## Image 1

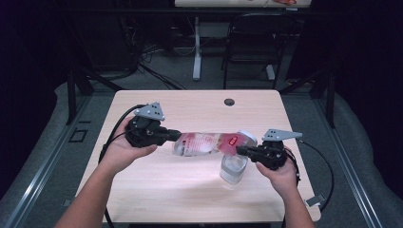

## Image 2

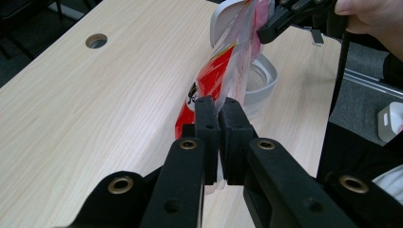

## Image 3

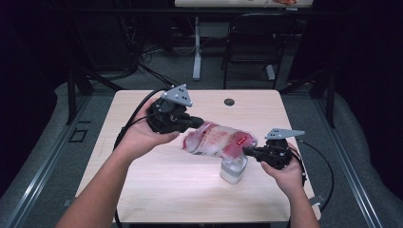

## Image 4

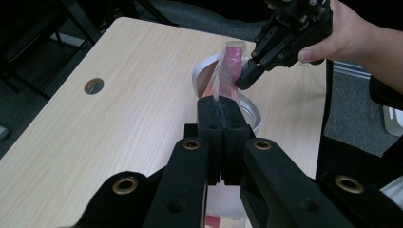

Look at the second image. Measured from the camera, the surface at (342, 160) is 0.415 m away.
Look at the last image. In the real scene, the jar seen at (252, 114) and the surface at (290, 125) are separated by 0.127 m, point to point.
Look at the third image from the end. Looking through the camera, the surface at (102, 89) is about 0.406 m away.
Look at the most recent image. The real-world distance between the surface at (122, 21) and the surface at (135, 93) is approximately 0.274 m.
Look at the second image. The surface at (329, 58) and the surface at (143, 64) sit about 0.410 m from each other.
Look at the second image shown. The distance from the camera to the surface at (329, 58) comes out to 0.453 m.
